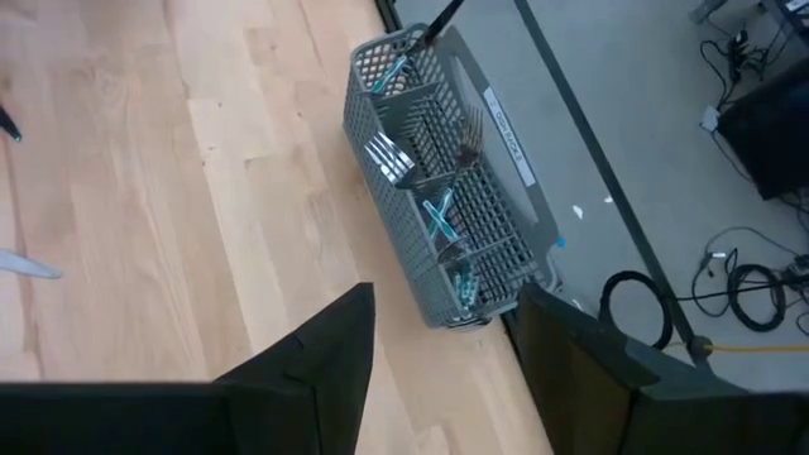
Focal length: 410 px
Checking alignment with the utensil at pixel (395, 163): does the arm go left or right?
=> left
Along the approach direction, how far must the gripper still advance to reach the utensil at pixel (395, 163), in cm? Round it. Just the number.
=> 29
